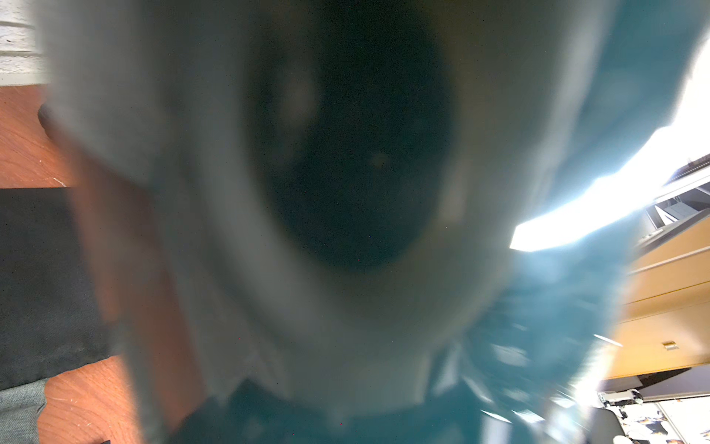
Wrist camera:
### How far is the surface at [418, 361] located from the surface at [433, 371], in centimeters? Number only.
1.1

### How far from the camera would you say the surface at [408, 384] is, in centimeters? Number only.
12.5

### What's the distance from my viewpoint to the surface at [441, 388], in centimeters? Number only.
13.5

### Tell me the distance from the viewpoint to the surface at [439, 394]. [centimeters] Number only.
13.4

